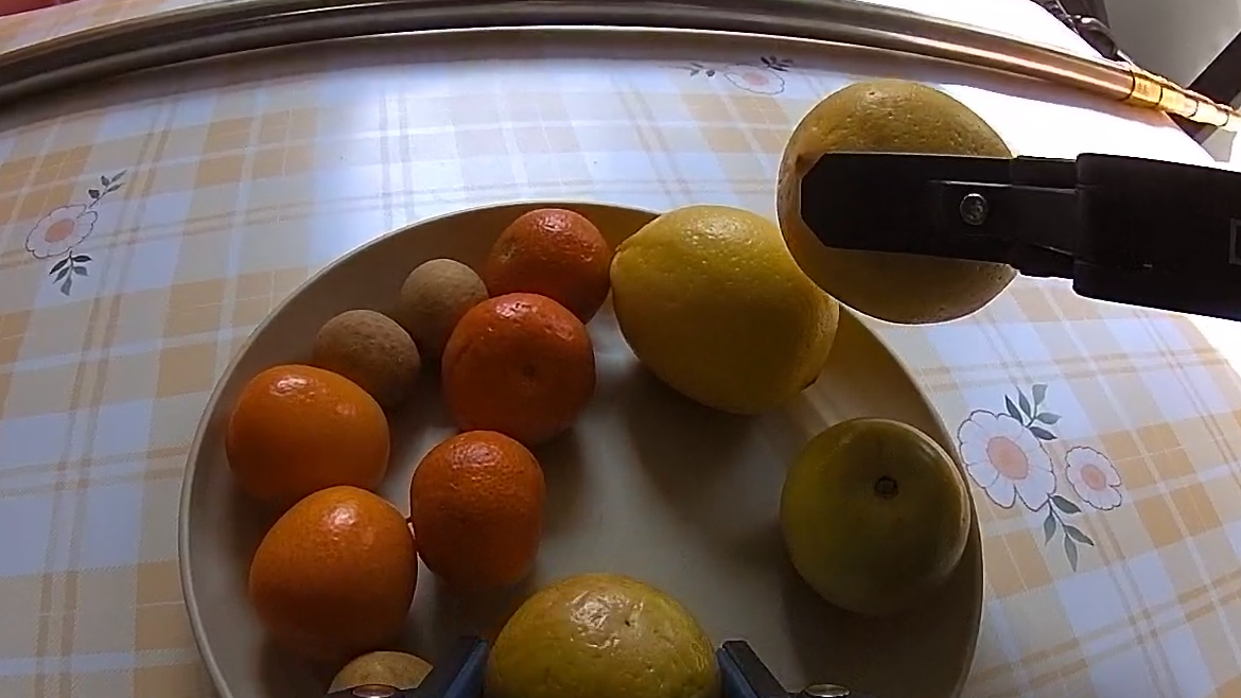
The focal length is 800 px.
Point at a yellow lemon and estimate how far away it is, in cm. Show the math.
Pixel: (715, 303)
Edges: (652, 221), (791, 399)
Size in the image = √((791 − 652)² + (399 − 221)²) = 226 px
Physical size ≈ 6.0 cm
Depth = focal length × physical size / size in the image = 800 × 6.0 / 226 = 21.2 cm
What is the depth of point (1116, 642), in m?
0.206
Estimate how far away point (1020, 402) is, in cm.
25.5
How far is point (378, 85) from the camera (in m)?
0.313
